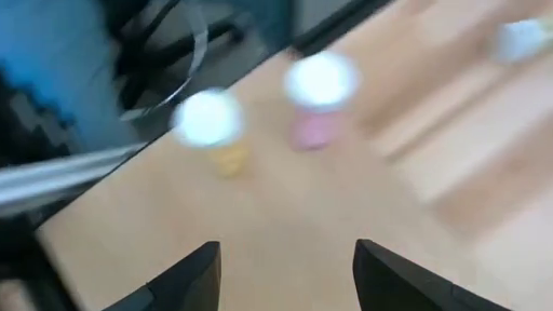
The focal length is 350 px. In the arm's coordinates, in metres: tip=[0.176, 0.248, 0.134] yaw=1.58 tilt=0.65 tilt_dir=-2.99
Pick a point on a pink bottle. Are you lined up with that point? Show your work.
Pink bottle: at (322, 77)
Where the gripper would land if it went straight down: (291, 276)
Error right in the picture ≈ 0.016 m
Error up in the picture ≈ 0.081 m
Picture right, in the arm's axes = (cos(yaw), sin(yaw)) = (cos(1.58), sin(1.58)) = (-0.009, 1.000)
Picture up, in the arm's axes = (-sin(yaw), cos(yaw)) = (-1.000, -0.009)
Move = error right × picture right + error up × picture up = 0.016 × (-0.009, 1.000) + 0.081 × (-1.000, -0.009) = (-0.081, 0.015) m
Target = tip + move = (0.176, 0.248) + (-0.081, 0.015) = (0.095, 0.263) m
Distance to move = √((-0.081)² + 0.015²) = 0.082 m
Lined up (within 0.02 m)? 0.082 ≥ 0.02, so no
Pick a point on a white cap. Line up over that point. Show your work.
White cap: at (206, 117)
Where the gripper would land if it went straight down: (291, 276)
Error right in the picture ≈ -0.035 m
Error up in the picture ≈ 0.064 m
Picture right, in the arm's axes = (cos(yaw), sin(yaw)) = (cos(1.58), sin(1.58)) = (-0.009, 1.000)
Picture up, in the arm's axes = (-sin(yaw), cos(yaw)) = (-1.000, -0.009)
Move = error right × picture right + error up × picture up = -0.035 × (-0.009, 1.000) + 0.064 × (-1.000, -0.009) = (-0.064, -0.036) m
Target = tip + move = (0.176, 0.248) + (-0.064, -0.036) = (0.112, 0.212) m
Distance to move = √((-0.064)² + (-0.036)²) = 0.073 m
Already lined up (within 0.02 m)? 0.073 ≥ 0.02, so no
